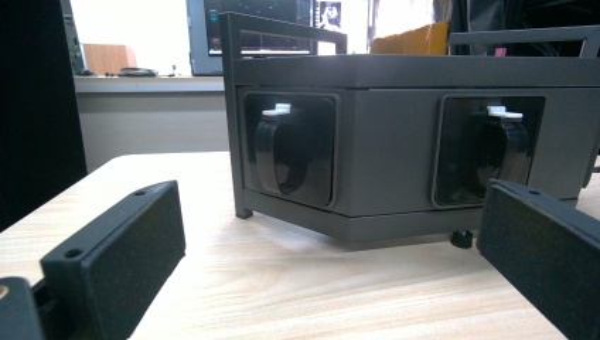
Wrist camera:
Measured point to point, the surface at 197,71 and the surface at 554,16 are 1.73m apart.
From the camera's viewpoint, the closer of the surface at 40,224 and the surface at 157,87 is the surface at 40,224.
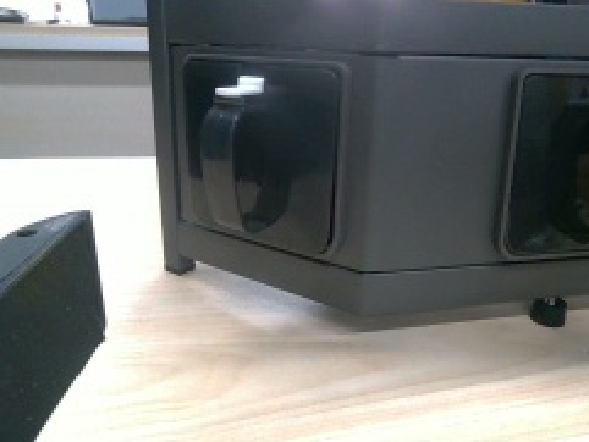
Measured point to point, the surface at 116,262 and the surface at 455,225 are 0.17m apart.
From the camera's viewpoint, the closer of the surface at 455,225 and the surface at 116,262 is the surface at 455,225.
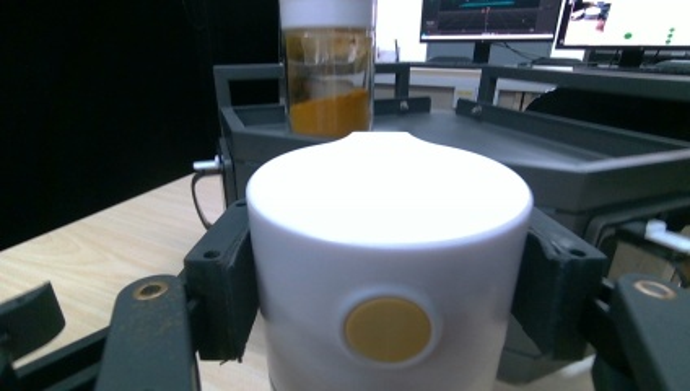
Measured point to point, the surface at 445,21 and the surface at 404,310 are 1.95m apart.
From the camera's viewpoint, the closer of the surface at 549,246 and the surface at 445,21 is the surface at 549,246.
